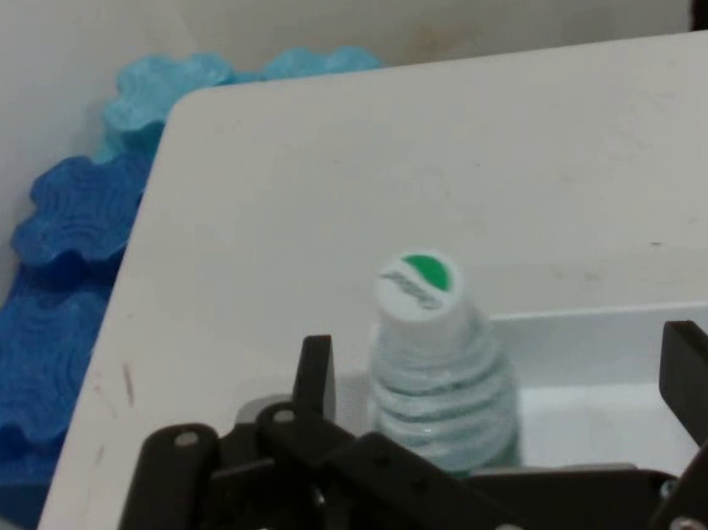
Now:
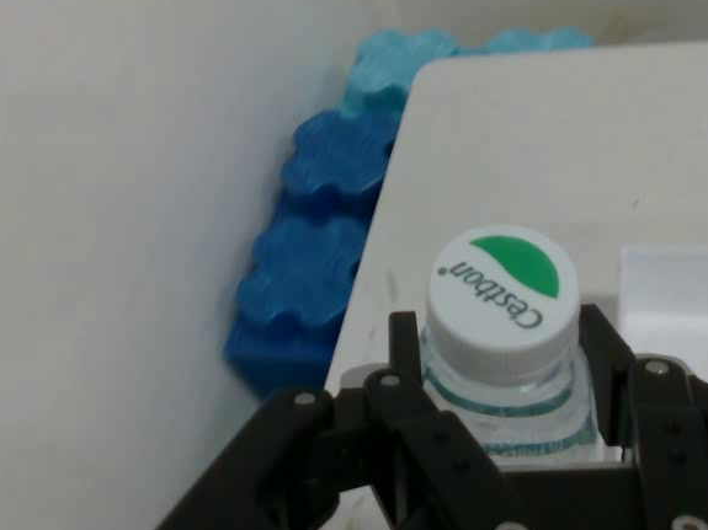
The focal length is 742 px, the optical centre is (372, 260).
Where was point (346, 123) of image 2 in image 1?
[96, 171]
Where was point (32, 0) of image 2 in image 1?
out of view
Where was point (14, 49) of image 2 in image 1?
out of view
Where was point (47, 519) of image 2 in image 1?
out of view
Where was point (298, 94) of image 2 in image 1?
[44, 137]
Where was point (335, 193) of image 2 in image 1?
[78, 261]
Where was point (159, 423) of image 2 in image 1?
out of view
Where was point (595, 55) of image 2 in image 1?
[370, 80]
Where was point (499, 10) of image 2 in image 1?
[300, 26]
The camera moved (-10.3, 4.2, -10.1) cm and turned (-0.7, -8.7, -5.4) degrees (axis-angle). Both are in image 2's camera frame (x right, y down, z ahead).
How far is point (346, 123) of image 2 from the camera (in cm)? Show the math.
Same point in image 1: (96, 171)
Lens distortion: small
Corrected for the turn = (96, 171) rotated by (0.7, 8.7, 5.4) degrees = (227, 146)
Parallax in x = 227 − 346 = -119 px
Pixels from centre = 227 − 372 = -145 px
Depth = (focal length × move right − pixels from centre × move ahead) ÷ parallax = (742 × (-10.3) − (-145) × (-10.1)) ÷ (-119) = (-7642.6 − 1464.5) ÷ (-119) = -9107.1 ÷ (-119) = 76.5 cm
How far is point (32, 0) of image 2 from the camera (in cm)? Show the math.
Same point in image 1: out of view, so can't triangulate
Depth by eye ≈ 48.0 cm
